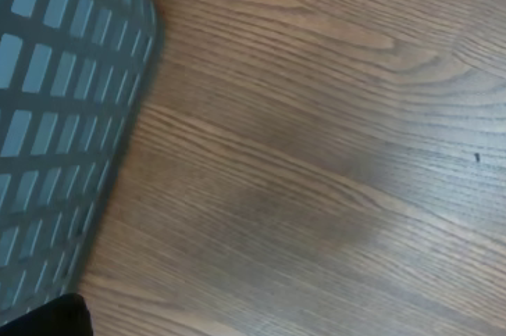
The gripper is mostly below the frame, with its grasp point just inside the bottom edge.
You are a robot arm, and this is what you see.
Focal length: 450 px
Input: How much left-right adjustment before the fingers are lined up with the grey basket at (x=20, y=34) in millimetres?
Output: left by 149 millimeters
Input: Ignoring left-right and up-down, how far ahead of the fingers along the tool axis is the grey basket in millimetres?
Output: 156 millimeters
Input: In the eye-in-hand camera, how far vertically is the grey basket from the gripper's approach line in millimetres?
Output: up by 31 millimeters
